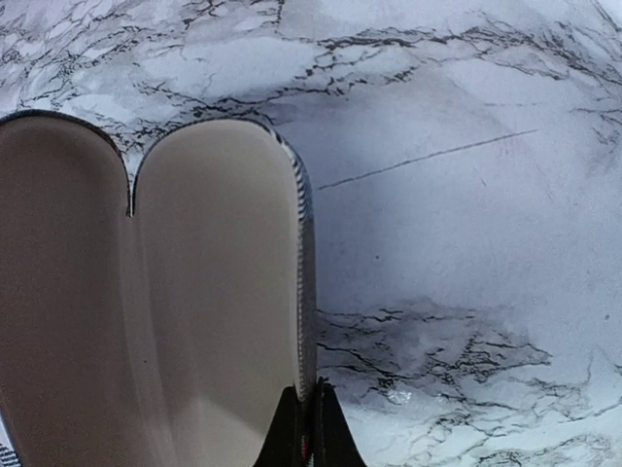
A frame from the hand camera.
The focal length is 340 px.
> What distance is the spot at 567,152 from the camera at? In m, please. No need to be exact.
0.09 m
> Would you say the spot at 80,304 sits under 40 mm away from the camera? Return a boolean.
False
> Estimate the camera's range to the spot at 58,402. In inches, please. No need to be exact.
3 in
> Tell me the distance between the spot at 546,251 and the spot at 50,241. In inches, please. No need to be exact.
6 in
